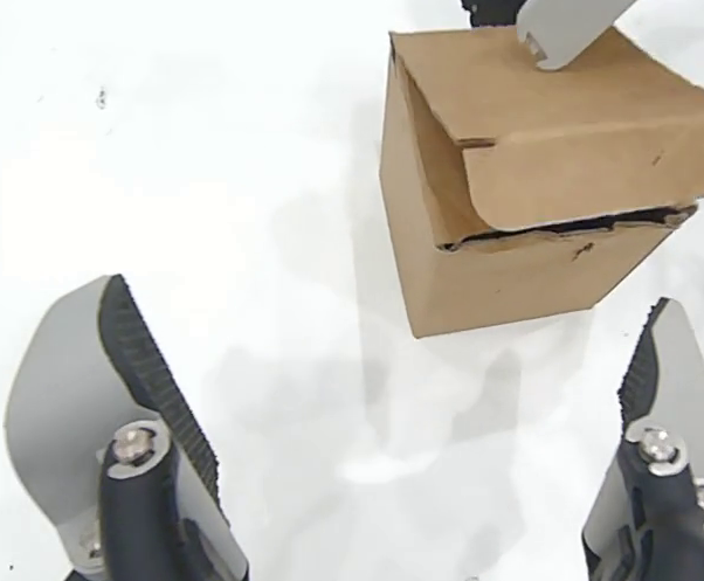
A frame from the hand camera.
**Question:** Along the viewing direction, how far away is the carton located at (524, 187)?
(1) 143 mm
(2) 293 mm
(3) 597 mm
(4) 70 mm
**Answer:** 1

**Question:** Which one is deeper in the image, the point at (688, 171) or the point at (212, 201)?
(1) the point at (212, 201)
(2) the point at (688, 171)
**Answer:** 1

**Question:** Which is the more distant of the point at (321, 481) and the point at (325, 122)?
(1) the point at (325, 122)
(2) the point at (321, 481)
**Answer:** 1

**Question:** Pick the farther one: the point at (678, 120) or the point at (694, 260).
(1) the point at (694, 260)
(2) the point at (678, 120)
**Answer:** 1

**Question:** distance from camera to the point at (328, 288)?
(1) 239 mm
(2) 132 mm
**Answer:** 1

